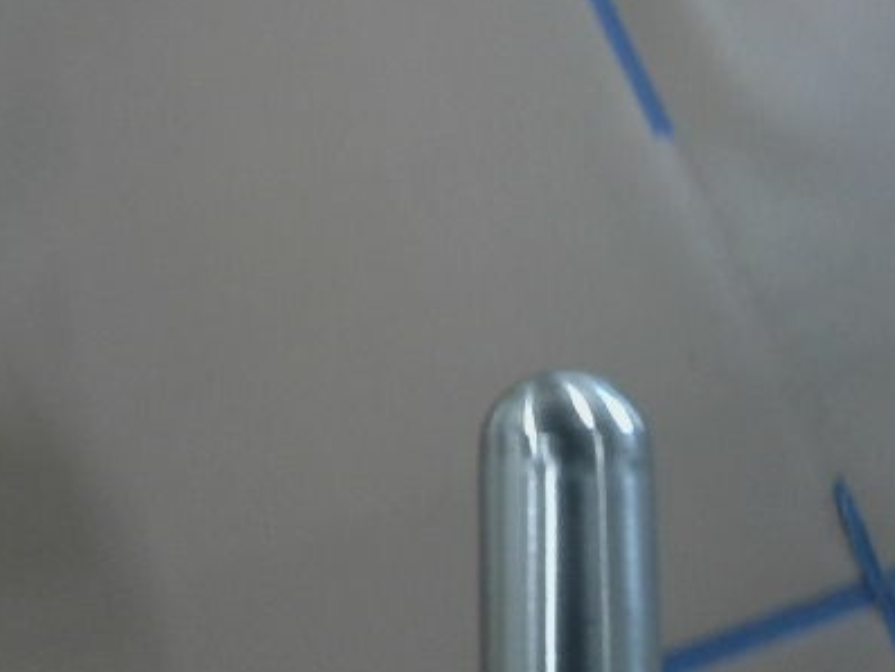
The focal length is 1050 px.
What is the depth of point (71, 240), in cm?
46.5
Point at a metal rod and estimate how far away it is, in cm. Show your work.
Location: (571, 580)
Opposite edges: (483, 566), (654, 566)
Apparent span = 654 - 483 = 171 px
Actual span ≈ 2.2 cm
Depth = focal length × actual span / apparent span = 1050 × 2.2 / 171 = 13.5 cm
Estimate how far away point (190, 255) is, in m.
0.461
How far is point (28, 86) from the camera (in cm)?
50.7
